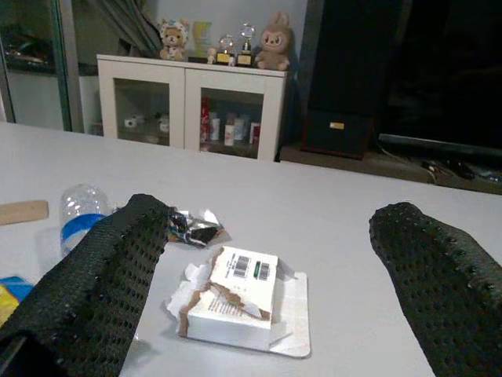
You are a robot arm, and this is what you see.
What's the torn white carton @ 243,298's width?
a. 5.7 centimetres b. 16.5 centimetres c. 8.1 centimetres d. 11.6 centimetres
d
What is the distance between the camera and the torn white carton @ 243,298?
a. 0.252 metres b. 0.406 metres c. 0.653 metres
a
